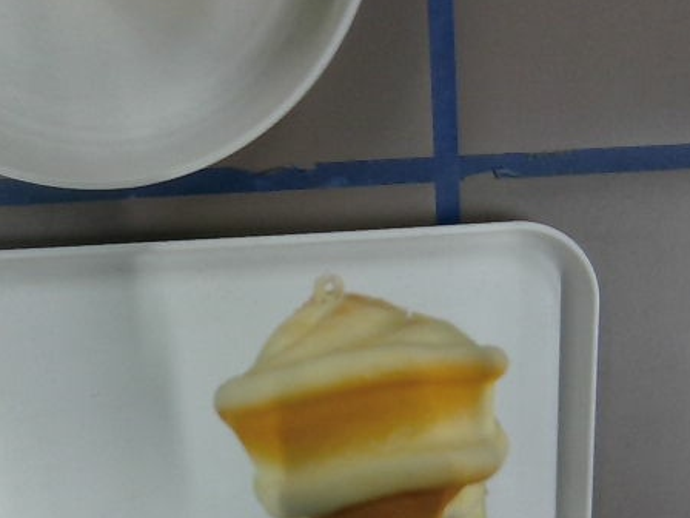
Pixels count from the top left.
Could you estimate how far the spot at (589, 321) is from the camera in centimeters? 28.9 cm
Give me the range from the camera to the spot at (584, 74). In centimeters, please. 28.3 cm
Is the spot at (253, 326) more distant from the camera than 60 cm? no
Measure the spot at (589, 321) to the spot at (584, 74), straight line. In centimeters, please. 9.6 cm
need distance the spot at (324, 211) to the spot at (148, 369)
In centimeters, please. 9.5 cm
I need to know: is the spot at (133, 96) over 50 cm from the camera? no
